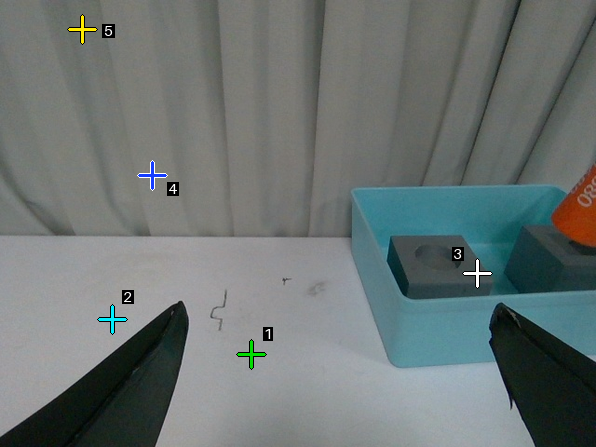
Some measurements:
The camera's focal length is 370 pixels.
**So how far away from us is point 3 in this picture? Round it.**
39 cm.

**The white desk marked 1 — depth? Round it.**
41 cm.

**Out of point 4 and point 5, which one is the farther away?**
Point 4.

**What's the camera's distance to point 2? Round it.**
45 cm.

